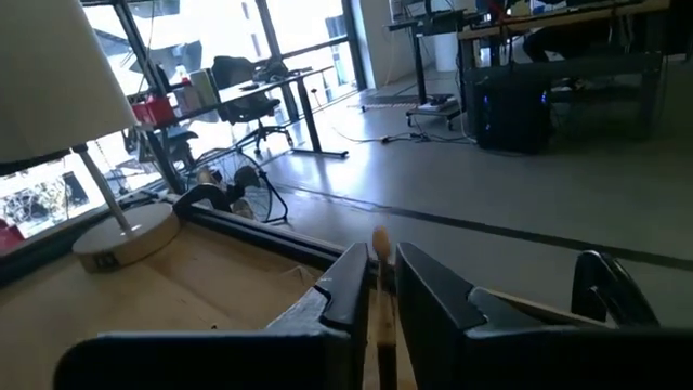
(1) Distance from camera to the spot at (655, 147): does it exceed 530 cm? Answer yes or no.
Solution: No
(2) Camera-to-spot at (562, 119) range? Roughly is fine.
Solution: Approx. 308 cm
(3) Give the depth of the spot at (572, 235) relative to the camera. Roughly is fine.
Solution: Approx. 169 cm
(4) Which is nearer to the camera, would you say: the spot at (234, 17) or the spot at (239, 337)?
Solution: The spot at (239, 337)
